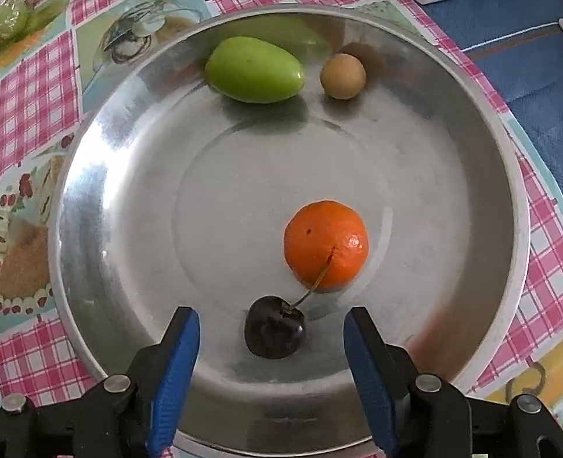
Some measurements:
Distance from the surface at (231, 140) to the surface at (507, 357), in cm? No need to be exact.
18 cm
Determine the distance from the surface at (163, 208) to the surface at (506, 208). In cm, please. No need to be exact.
17 cm
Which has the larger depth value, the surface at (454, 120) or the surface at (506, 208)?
the surface at (454, 120)
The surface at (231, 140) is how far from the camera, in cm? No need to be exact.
19 cm
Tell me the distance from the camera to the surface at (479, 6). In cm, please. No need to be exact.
20 cm
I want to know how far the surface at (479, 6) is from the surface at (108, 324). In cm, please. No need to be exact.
33 cm
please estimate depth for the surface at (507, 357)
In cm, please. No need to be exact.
14 cm
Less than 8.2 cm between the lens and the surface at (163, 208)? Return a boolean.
false
